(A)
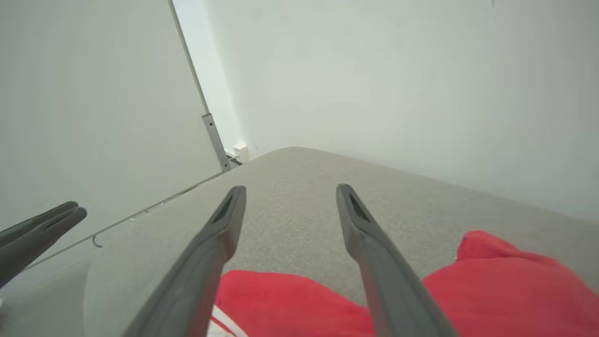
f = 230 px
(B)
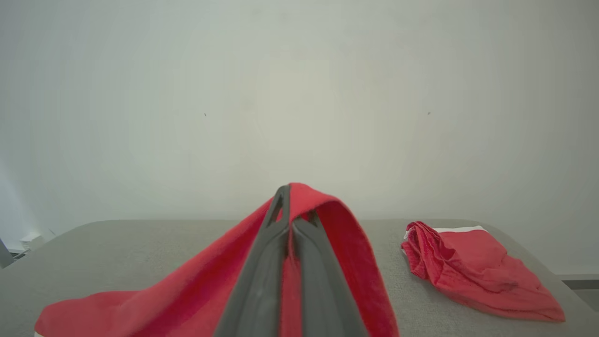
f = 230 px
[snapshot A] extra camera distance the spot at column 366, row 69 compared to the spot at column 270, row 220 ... 7.8 inches
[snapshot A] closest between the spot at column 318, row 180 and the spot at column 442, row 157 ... the spot at column 318, row 180
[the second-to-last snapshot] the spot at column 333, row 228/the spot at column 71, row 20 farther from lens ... the spot at column 71, row 20
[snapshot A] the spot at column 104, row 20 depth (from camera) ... 28.6 inches
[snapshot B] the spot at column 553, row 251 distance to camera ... 23.2 inches
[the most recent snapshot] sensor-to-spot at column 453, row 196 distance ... 23.1 inches
